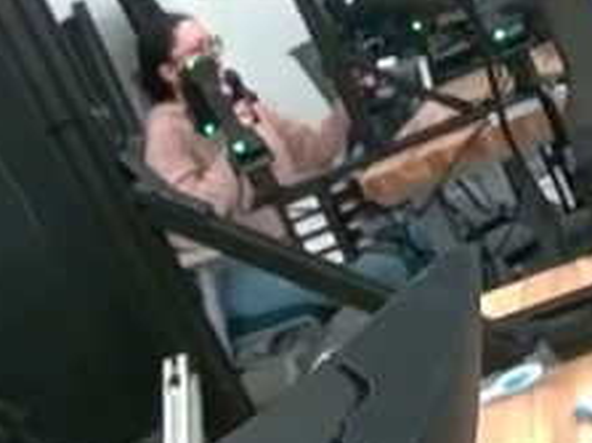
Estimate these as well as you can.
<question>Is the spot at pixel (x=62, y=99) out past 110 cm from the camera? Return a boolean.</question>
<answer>false</answer>
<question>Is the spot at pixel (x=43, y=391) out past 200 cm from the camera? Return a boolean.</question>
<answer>true</answer>
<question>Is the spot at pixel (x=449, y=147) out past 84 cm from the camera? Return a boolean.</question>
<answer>true</answer>
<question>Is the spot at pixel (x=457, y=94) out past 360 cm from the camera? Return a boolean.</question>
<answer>false</answer>
